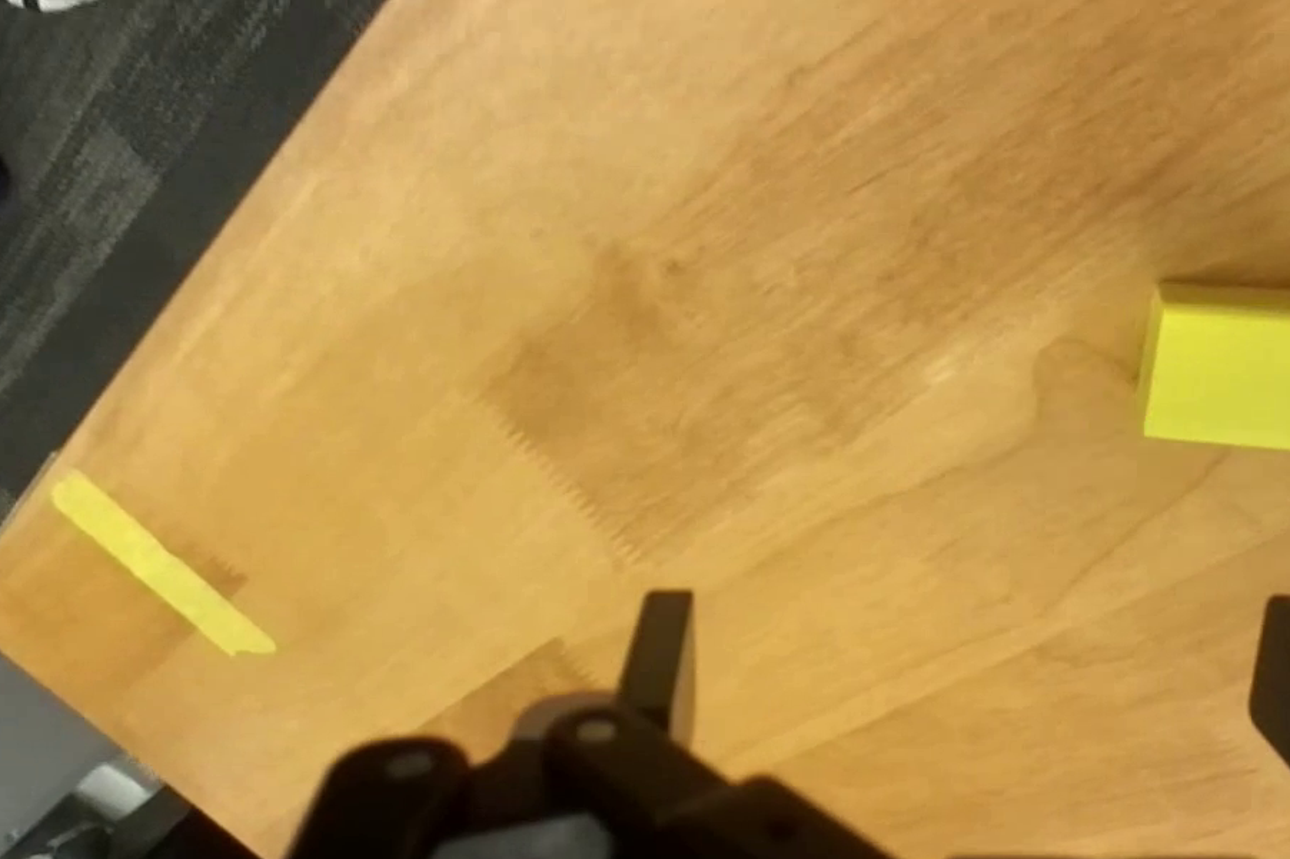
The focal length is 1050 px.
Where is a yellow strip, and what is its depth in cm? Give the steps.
Location: (163, 565)
Edge pixels: (56, 480), (259, 655)
Apparent size = sqrt((259 - 56)^2 + (655 - 480)^2) = 268 px
Physical size: about 9.0 cm
Distance from the camera = focal length * physical size / apparent size = 1050 * 9.0 / 268 = 35.3 cm
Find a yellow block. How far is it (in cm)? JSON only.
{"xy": [1247, 375], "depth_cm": 20.3}
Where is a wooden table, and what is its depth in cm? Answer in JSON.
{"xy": [771, 488], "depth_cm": 28.3}
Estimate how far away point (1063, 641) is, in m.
0.284
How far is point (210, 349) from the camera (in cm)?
31.1
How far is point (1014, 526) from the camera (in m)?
0.269
